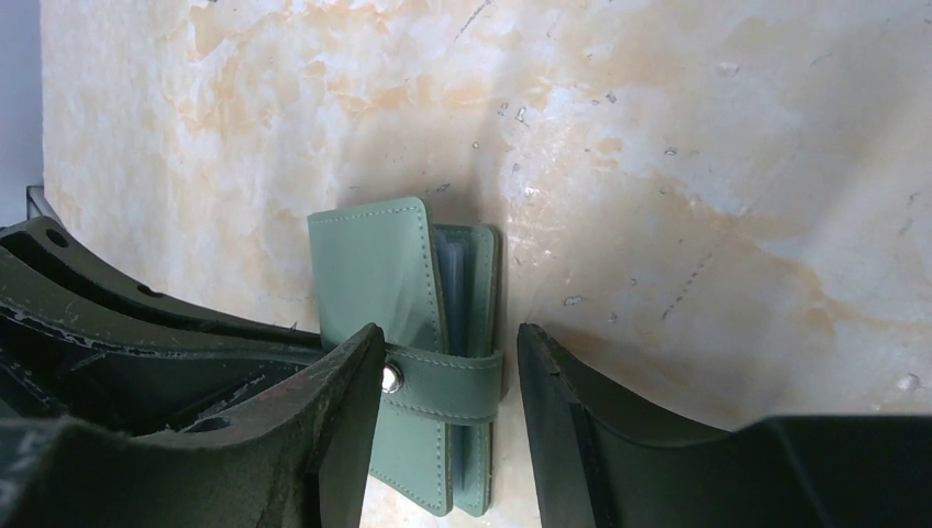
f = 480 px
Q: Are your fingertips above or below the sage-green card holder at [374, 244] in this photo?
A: Below.
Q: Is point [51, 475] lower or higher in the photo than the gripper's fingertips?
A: Lower.
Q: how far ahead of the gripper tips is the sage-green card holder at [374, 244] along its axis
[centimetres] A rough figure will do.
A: Approximately 3 centimetres.
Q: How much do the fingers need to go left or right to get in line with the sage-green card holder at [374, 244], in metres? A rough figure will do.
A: 0.03 metres to the left.
